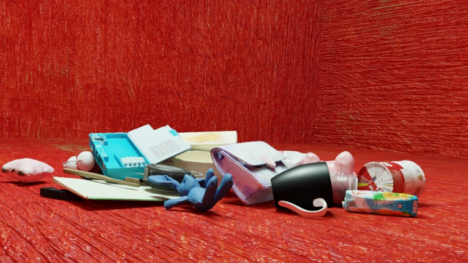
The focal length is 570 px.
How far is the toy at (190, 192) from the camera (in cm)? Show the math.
Edge pixels: (148, 181), (230, 175)
Real size ≈ 14.2 cm
Apparent size = √((230 − 148)² + (181 − 175)²) = 82 px
Distance = focal length × real size / apparent size = 570 × 14.2 / 82 = 98.7 cm
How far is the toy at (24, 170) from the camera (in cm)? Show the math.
Edge pixels: (1, 170), (54, 170)
Real size ≈ 11.2 cm
Apparent size = 54 − 1 = 53 px
Distance = focal length × real size / apparent size = 570 × 11.2 / 53 = 120.5 cm
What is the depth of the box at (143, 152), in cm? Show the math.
Edge pixels: (94, 160), (190, 145)
Real size ≈ 20.6 cm
Apparent size = √((190 − 94)² + (160 − 145)²) = 97 px
Distance = focal length × real size / apparent size = 570 × 20.6 / 97 = 121.1 cm
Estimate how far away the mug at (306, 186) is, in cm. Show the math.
Edge pixels: (272, 189), (332, 189)
Real size ≈ 10.5 cm
Apparent size = 332 − 272 = 60 px
Distance = focal length × real size / apparent size = 570 × 10.5 / 60 = 99.8 cm
